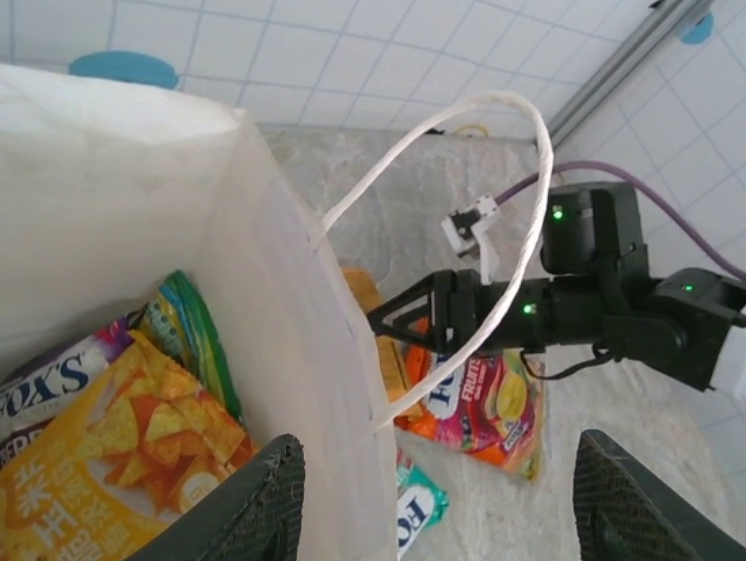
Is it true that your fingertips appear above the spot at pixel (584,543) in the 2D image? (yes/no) yes
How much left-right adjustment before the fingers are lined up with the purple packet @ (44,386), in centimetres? 22.0 centimetres left
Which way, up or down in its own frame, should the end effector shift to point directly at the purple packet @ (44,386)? down
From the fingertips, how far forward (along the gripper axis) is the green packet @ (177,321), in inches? approx. 7.5 inches
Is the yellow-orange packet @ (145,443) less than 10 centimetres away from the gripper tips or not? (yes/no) no
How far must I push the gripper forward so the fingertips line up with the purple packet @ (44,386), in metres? approx. 0.163 metres
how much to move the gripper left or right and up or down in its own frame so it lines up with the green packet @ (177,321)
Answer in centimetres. 15.0 centimetres left / 9.1 centimetres down
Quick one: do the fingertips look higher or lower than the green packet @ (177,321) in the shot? lower
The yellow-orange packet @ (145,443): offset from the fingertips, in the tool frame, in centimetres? 13.8 centimetres left / 11.2 centimetres down / 11.6 centimetres forward
